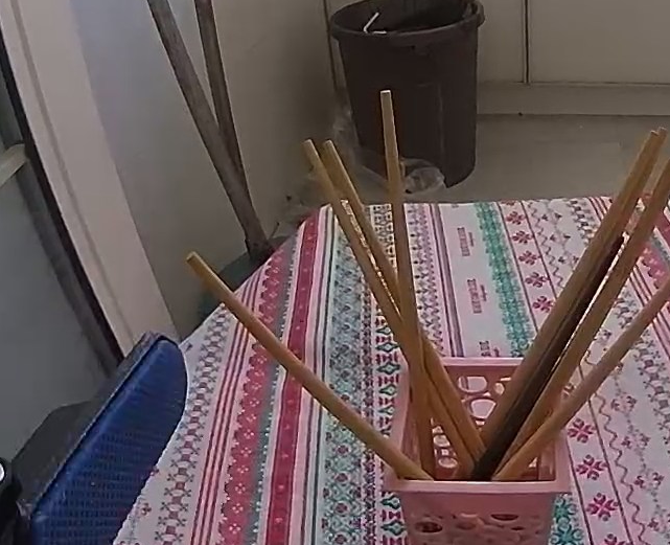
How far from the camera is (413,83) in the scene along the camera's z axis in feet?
3.181

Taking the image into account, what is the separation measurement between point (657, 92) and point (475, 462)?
1.104m

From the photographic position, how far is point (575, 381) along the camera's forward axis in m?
0.401

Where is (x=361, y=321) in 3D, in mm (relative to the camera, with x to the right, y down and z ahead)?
(19, 37, 488)

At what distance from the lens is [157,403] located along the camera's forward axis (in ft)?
0.361

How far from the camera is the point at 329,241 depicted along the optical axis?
0.587 metres

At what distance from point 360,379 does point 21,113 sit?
0.288m

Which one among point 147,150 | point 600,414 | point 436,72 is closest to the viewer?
point 600,414

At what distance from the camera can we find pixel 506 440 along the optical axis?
297 mm

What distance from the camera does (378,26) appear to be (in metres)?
1.109

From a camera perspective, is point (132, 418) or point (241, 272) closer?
point (132, 418)

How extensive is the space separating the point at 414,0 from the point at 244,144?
1.459ft

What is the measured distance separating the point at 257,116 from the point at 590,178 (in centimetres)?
58.6

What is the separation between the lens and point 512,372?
29.9cm

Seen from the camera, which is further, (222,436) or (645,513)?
(222,436)

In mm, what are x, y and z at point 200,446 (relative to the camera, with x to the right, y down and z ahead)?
(-93, 118, 421)

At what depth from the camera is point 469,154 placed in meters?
1.121

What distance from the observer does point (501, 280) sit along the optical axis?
0.492m

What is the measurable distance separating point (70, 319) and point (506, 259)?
345 millimetres

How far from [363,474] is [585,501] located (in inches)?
5.24

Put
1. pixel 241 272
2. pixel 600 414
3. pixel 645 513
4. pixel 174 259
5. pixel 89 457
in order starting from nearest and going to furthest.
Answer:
pixel 89 457 < pixel 645 513 < pixel 600 414 < pixel 174 259 < pixel 241 272

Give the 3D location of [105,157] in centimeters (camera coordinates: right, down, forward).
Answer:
(-18.0, -8.2, 47.2)

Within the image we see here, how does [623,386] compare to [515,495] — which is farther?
[623,386]
